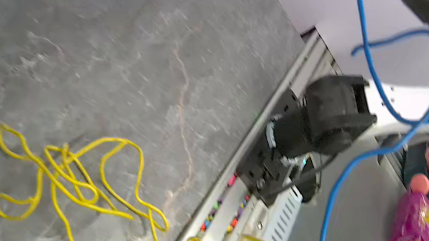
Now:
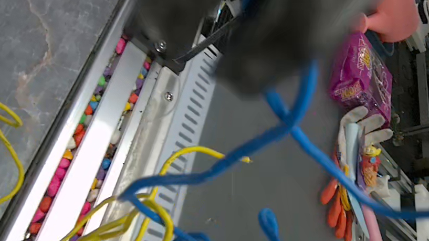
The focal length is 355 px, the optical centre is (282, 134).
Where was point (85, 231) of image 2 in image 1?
out of view
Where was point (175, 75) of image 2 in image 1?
[266, 208]
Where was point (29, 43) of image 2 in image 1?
[179, 170]
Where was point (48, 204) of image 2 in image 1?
out of view
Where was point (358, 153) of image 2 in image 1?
out of view
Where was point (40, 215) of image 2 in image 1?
out of view
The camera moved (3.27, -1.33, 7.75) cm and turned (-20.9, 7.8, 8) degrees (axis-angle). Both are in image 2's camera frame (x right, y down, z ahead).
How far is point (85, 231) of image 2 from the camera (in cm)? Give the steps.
Match in image 1: out of view, so can't triangulate
Estimated depth ≈ 28.6 cm
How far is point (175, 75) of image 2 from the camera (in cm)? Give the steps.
Match in image 1: (266, 208)
Lens distortion: small
Corrected for the turn = (266, 208) rotated by (20.9, -7.8, -8) degrees = (218, 82)
Shift in x = 218 − 175 = 43 px
Pixels from centre = 218 − 282 = -64 px
Depth = (focal length × move right − pixels from centre × move ahead) ÷ shift = (355 × 3.27 − (-64) × 7.75) ÷ 43 = (1160.85 − (-496)) ÷ 43 = 1656.85 ÷ 43 = 38.5 cm
